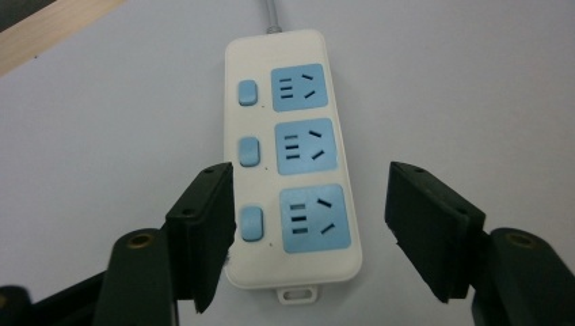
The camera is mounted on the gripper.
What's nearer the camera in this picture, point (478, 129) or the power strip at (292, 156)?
the power strip at (292, 156)
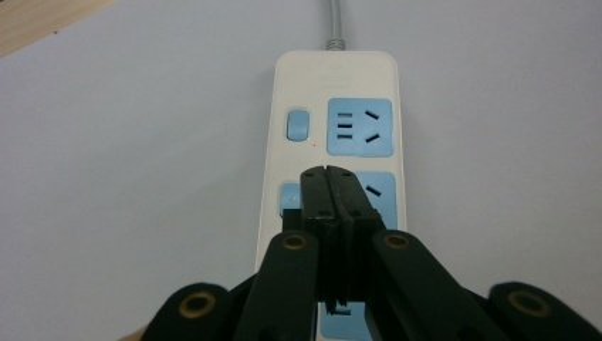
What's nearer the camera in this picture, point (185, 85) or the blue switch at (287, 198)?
the blue switch at (287, 198)
